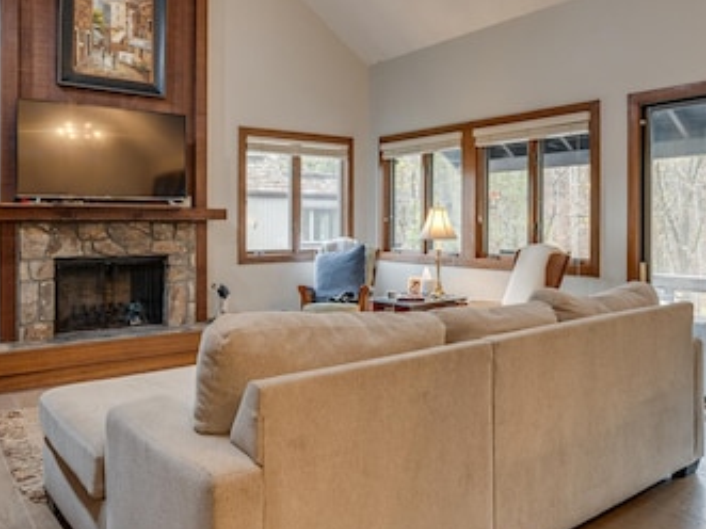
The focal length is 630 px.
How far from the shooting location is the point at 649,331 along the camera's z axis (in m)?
2.59

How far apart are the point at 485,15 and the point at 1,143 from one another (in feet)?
13.0

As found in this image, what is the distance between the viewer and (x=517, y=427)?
2.06 metres

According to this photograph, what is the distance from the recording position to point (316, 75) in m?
6.43

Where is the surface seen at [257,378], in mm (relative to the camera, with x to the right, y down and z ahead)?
(-243, 290, 1654)

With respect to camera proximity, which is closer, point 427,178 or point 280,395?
point 280,395

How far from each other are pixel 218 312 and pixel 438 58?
3.17 metres

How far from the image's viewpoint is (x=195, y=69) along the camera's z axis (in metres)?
5.69

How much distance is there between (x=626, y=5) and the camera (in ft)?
13.9

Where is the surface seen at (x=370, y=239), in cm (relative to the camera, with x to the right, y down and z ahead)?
(20, -28, 682)

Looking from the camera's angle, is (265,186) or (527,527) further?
(265,186)

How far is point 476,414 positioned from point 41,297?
415 centimetres

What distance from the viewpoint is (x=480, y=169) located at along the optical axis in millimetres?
5594

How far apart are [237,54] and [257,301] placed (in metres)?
2.39

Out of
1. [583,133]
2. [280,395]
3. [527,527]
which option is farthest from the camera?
[583,133]

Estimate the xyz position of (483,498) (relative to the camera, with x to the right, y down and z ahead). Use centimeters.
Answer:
(41, 72, 197)

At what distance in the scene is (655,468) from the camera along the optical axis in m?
2.67

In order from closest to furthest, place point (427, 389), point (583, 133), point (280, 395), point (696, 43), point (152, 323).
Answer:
1. point (280, 395)
2. point (427, 389)
3. point (696, 43)
4. point (583, 133)
5. point (152, 323)

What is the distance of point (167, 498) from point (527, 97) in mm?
4365

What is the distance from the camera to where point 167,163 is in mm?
5480

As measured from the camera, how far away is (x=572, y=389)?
2.24 m

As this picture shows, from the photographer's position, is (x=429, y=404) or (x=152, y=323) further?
(x=152, y=323)

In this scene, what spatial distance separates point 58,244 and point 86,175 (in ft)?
1.90
